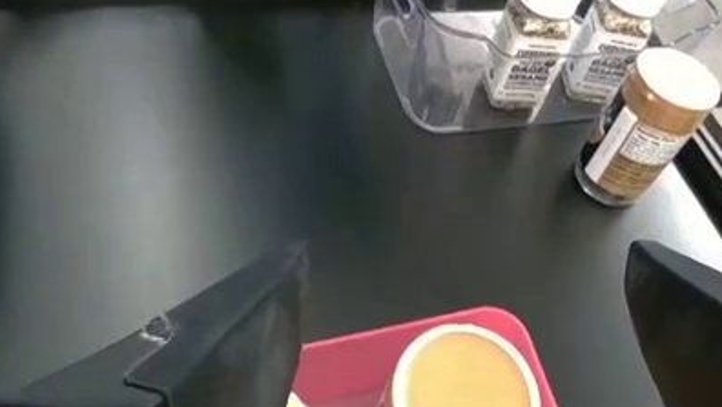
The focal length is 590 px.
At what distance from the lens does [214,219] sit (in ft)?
1.29

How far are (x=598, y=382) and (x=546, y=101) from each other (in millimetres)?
218

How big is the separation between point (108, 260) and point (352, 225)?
0.15 meters

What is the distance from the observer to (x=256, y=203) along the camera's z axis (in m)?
0.41

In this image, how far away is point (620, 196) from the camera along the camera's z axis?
43.0cm

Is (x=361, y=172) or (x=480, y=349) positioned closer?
(x=480, y=349)

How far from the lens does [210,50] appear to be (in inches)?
19.12

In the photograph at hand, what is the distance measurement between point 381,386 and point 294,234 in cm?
11.4

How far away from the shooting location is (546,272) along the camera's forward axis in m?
0.40

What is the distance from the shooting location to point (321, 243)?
0.39 m

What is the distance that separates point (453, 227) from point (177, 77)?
23.7 centimetres

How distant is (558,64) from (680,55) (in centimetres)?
8.6

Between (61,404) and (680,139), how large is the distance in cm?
40.4

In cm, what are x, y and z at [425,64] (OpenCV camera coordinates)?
(4.6, -9.6, 40.8)

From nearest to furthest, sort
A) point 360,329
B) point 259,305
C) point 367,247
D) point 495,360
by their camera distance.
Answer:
point 259,305, point 495,360, point 360,329, point 367,247

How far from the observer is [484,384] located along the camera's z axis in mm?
231

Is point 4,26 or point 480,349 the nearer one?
point 480,349

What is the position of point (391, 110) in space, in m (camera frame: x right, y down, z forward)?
(0.025, -0.074, 0.472)

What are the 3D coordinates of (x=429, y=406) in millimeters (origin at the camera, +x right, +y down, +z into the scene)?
(26, 75, 225)

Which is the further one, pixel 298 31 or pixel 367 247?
pixel 298 31

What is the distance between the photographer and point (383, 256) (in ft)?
1.29

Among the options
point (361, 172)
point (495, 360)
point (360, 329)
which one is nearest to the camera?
point (495, 360)

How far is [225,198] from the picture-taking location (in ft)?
1.32
